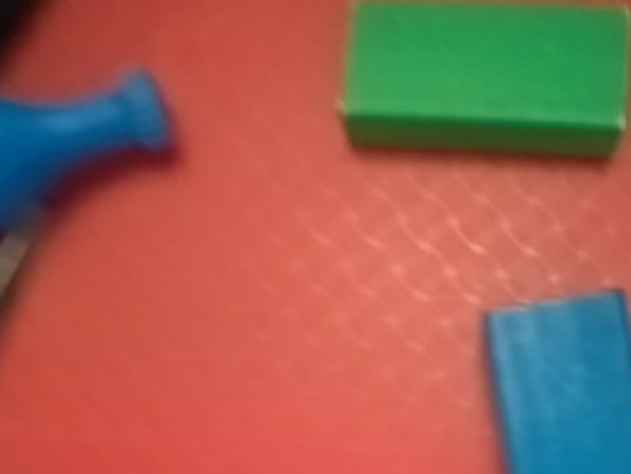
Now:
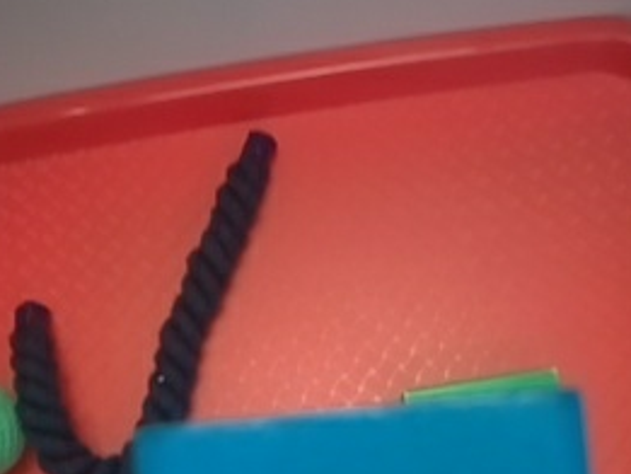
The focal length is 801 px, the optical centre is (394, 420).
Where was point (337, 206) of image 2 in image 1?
out of view
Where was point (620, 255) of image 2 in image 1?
out of view
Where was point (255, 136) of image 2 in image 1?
out of view
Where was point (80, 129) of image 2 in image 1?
out of view
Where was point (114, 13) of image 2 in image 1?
out of view
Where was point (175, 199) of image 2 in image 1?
out of view
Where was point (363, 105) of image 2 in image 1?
out of view
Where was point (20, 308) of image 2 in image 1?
out of view
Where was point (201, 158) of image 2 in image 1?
out of view
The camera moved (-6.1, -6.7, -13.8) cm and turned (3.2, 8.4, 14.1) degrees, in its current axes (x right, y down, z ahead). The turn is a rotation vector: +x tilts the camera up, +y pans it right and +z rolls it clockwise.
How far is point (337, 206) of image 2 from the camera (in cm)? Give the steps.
Same point in image 1: out of view, so can't triangulate
Depth by eye ≈ 34.5 cm
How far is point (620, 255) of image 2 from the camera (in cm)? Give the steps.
Same point in image 1: out of view, so can't triangulate
Depth by eye ≈ 34.4 cm
